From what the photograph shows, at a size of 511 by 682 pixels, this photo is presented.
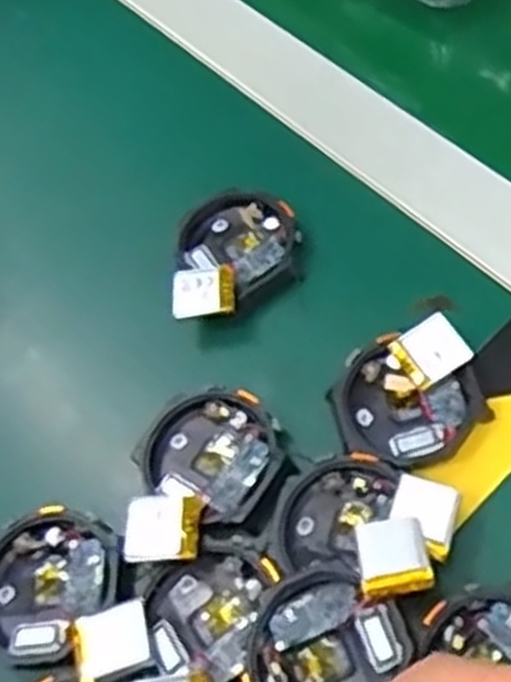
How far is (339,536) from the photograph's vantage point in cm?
32.2

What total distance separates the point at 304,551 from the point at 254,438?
4.4 centimetres

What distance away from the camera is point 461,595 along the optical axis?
0.30 m

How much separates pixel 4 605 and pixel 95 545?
0.04 m

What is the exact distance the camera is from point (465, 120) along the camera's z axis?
20.18 inches

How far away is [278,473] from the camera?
0.33 meters

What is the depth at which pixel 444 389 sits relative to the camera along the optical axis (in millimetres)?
330

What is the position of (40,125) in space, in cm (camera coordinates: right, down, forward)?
(-15.4, -15.7, 67.0)

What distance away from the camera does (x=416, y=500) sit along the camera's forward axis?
0.30 metres

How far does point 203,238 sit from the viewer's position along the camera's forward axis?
392mm

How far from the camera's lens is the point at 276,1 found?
590 millimetres

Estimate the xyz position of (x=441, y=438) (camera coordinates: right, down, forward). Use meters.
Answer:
(0.066, 0.034, 0.324)

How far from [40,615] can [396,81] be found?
34.8cm

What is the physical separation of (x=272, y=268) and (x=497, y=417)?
0.11 metres

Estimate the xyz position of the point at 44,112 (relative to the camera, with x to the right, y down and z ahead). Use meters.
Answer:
(-0.150, -0.165, 0.666)

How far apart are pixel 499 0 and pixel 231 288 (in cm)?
26.6

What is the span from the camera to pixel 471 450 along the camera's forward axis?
325 millimetres

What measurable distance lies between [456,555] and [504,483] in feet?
0.10
